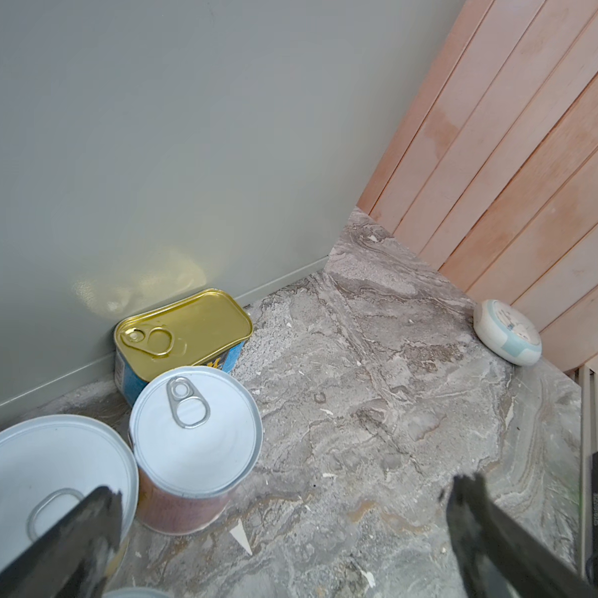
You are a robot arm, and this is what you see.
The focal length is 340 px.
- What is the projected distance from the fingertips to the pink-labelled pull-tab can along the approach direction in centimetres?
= 7.5
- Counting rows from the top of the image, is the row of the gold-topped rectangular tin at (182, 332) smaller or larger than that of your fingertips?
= smaller
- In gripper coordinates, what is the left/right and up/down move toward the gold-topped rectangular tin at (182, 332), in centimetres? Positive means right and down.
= (-6.9, 3.8)
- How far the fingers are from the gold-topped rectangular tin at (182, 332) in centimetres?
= 17.2
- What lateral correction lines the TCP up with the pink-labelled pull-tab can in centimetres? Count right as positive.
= -4.6
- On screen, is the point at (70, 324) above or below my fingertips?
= above
